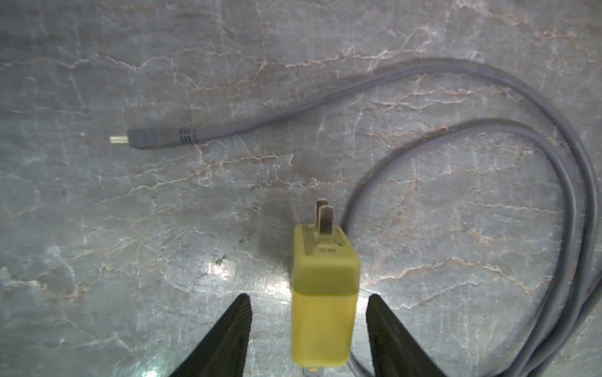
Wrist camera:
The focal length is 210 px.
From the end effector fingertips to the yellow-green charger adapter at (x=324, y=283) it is 2.0 cm.
